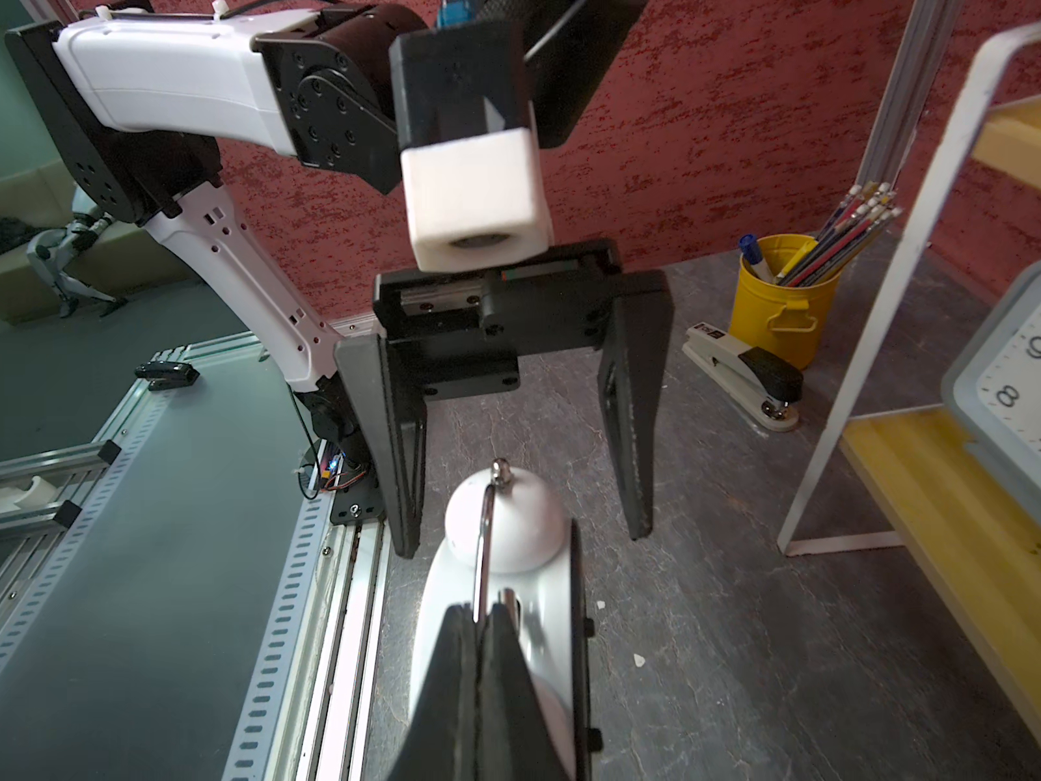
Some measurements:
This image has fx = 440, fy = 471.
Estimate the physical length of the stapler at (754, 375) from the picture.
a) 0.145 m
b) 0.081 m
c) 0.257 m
a
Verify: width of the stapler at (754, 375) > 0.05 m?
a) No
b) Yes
b
